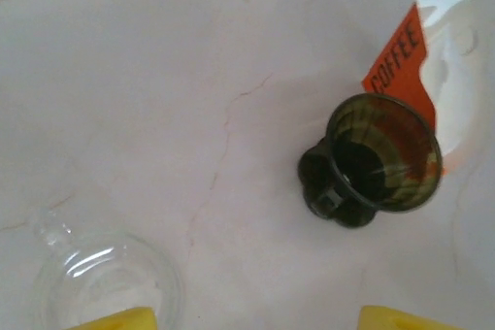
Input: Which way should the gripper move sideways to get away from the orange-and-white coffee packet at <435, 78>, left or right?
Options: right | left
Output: left
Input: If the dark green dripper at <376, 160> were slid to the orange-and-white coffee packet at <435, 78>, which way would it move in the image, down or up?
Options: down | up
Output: up
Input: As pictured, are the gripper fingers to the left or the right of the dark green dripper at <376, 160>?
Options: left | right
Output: left
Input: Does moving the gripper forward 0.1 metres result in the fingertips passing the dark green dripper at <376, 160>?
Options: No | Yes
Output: No
